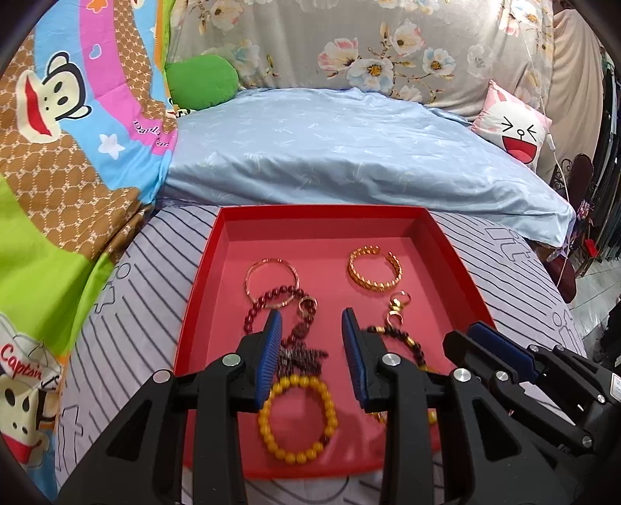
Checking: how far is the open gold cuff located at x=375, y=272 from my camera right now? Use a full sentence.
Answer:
The open gold cuff located at x=375, y=272 appears at a camera distance of 249 mm.
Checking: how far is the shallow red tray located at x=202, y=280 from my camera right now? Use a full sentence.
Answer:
The shallow red tray located at x=202, y=280 appears at a camera distance of 184 mm.
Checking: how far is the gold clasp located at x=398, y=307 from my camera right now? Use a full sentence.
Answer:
The gold clasp located at x=398, y=307 appears at a camera distance of 215 mm.
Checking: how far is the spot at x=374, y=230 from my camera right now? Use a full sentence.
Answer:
The spot at x=374, y=230 appears at a camera distance of 278 mm.
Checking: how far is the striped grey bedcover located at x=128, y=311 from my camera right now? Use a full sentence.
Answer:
The striped grey bedcover located at x=128, y=311 appears at a camera distance of 195 mm.
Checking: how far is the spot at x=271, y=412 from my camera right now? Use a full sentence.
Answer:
The spot at x=271, y=412 appears at a camera distance of 146 mm.
